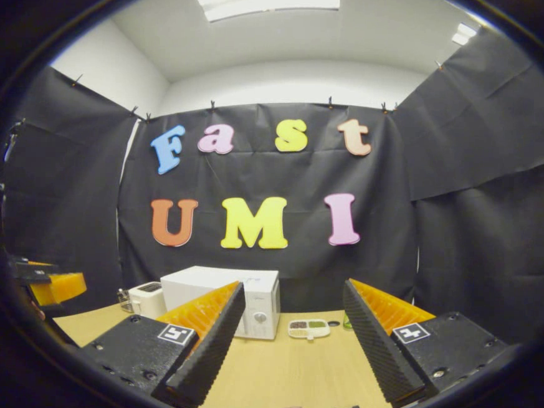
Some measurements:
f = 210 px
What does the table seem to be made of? It seems to be made of light-coloured wood.
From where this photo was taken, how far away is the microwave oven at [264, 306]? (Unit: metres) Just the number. 0.593
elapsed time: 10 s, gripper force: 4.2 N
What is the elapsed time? 10 s
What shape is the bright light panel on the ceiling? Roughly rectangular
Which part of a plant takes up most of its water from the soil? The roots
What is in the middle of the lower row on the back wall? A yellow letter M
